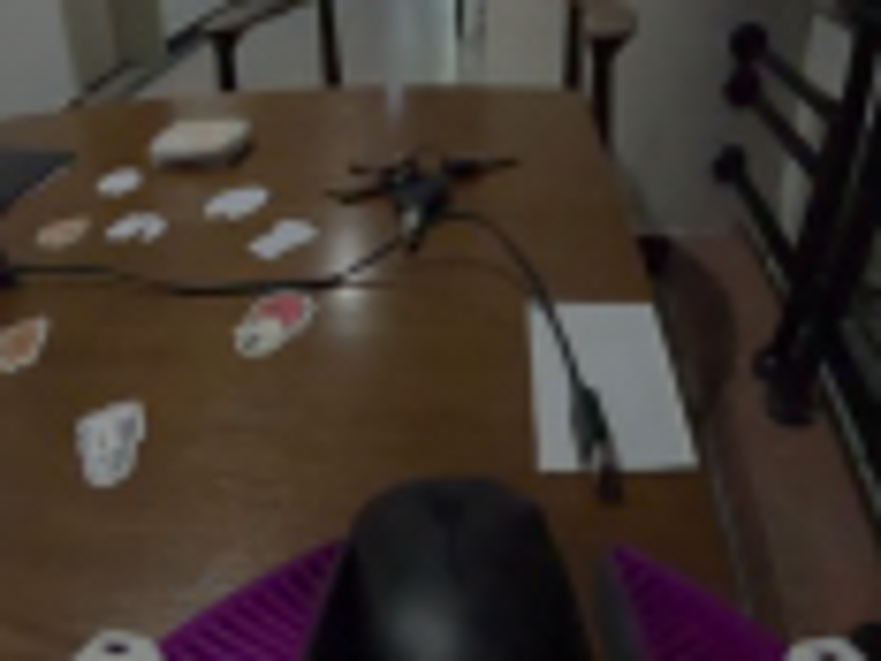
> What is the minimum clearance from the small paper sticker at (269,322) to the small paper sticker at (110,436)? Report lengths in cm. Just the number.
5.2
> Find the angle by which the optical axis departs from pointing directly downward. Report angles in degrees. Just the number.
52
